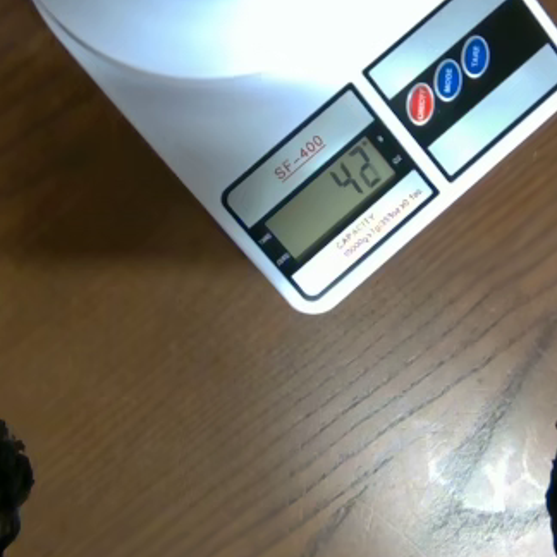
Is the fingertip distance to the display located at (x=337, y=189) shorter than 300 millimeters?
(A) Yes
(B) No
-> A
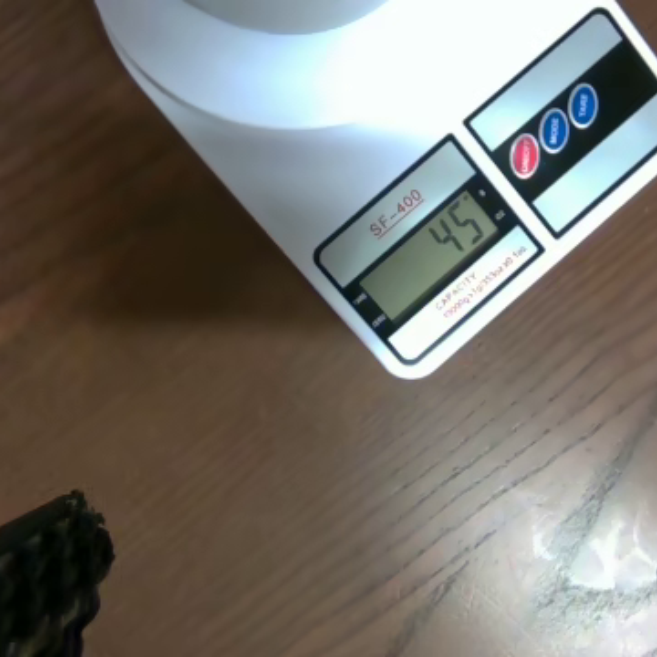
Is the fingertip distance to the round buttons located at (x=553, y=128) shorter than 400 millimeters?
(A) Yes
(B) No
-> A
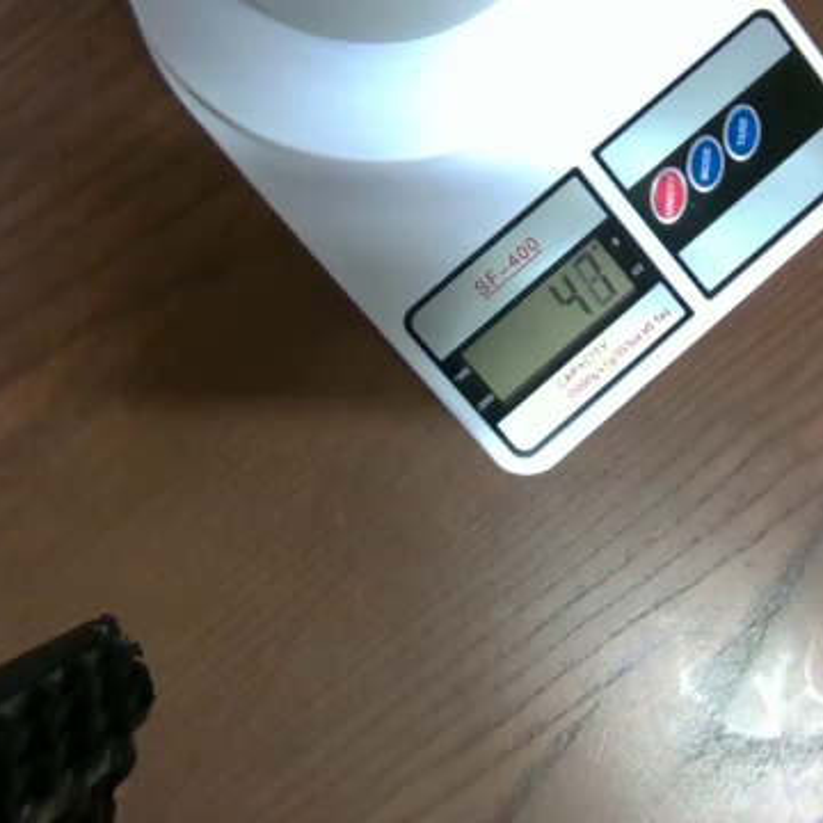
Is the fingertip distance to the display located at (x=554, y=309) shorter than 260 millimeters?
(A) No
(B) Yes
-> B
